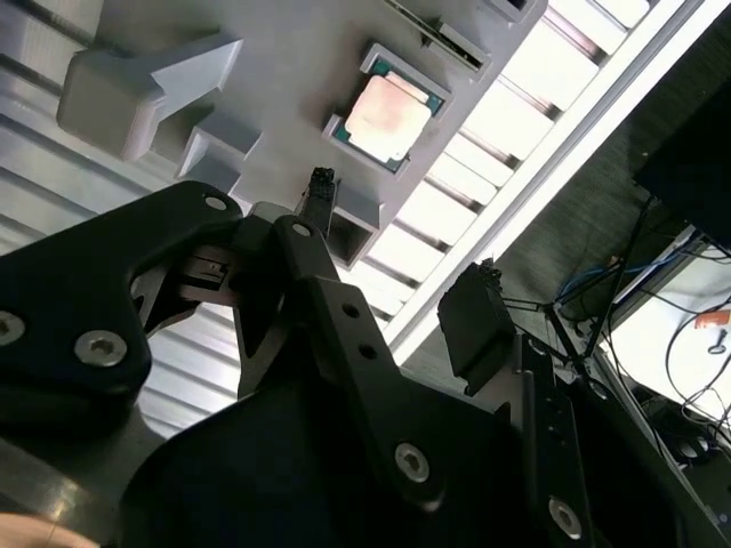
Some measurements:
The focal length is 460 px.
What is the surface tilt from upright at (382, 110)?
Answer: 87°
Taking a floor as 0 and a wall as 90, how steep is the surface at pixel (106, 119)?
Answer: 3°
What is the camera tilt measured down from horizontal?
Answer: 56°
